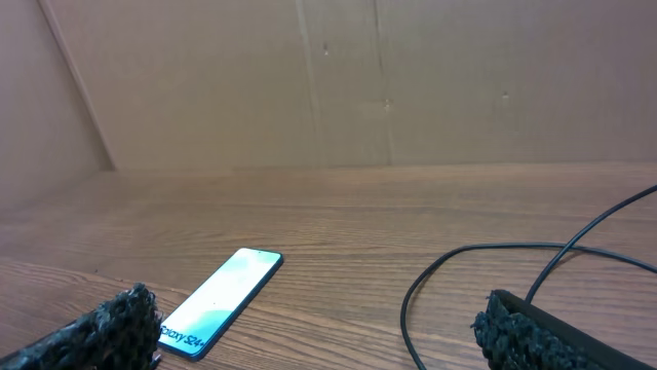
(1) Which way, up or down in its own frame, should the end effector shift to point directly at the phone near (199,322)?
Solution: Move down.
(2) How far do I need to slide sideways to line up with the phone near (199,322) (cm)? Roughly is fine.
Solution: 13 centimetres to the left or so.
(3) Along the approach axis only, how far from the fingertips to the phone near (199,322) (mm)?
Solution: Approximately 184 millimetres.
